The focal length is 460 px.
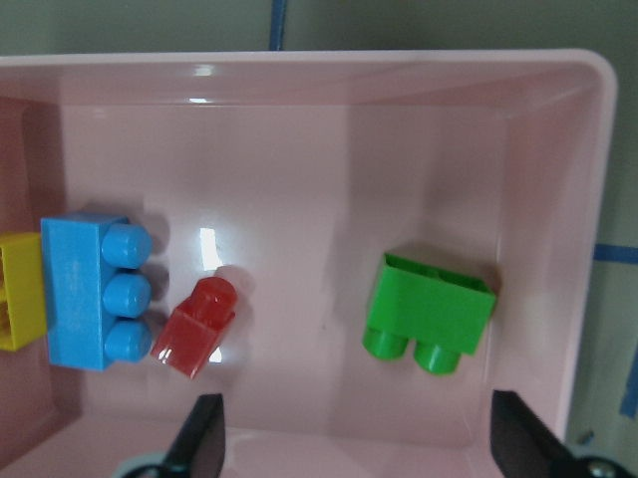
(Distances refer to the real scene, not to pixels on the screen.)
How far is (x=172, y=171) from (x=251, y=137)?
55 millimetres

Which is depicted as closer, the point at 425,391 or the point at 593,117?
the point at 593,117

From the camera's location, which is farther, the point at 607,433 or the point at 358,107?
the point at 607,433

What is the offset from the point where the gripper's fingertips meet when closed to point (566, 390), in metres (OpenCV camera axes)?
(0.086, 0.003, 0.025)

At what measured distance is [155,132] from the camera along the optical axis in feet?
0.946

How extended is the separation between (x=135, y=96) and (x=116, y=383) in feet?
0.658

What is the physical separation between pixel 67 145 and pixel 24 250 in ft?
0.242

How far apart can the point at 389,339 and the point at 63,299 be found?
0.646 ft

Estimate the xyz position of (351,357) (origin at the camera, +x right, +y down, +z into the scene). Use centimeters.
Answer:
(2.0, 7.7, 30.2)

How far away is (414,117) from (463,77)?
77 mm

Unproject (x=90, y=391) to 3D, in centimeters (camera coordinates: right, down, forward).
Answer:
(-16.6, 11.0, 33.3)

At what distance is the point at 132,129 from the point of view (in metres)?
0.290

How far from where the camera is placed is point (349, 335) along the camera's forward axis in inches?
11.79

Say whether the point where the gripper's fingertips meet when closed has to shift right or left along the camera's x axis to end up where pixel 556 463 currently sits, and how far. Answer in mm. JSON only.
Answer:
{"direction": "right", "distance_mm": 41}

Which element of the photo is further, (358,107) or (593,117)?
(358,107)

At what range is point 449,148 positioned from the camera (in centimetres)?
26.8

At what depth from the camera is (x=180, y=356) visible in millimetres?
281

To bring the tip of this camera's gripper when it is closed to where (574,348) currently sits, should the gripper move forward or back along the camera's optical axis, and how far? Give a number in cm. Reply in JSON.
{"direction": "forward", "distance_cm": 2.1}

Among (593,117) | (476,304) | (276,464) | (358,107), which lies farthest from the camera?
(276,464)

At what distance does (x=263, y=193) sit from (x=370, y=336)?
4.24 inches

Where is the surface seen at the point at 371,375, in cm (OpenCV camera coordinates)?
(3.3, 9.0, 30.4)

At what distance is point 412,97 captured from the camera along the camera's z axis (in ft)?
0.796

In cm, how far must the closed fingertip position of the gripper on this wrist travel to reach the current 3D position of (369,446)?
17.1

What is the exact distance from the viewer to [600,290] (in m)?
0.276

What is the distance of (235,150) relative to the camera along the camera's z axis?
0.284 meters

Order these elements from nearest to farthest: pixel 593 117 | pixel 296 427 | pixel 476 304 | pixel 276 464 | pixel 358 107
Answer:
pixel 593 117, pixel 476 304, pixel 358 107, pixel 276 464, pixel 296 427

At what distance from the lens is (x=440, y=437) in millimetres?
306
